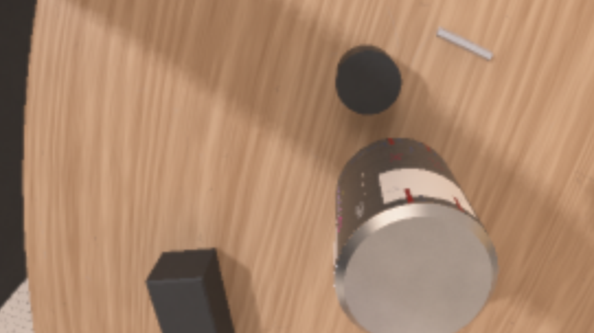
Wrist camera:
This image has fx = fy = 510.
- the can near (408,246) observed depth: 20.6 cm
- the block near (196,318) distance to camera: 30.9 cm
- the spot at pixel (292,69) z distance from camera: 29.6 cm
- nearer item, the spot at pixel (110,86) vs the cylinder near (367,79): the cylinder near (367,79)
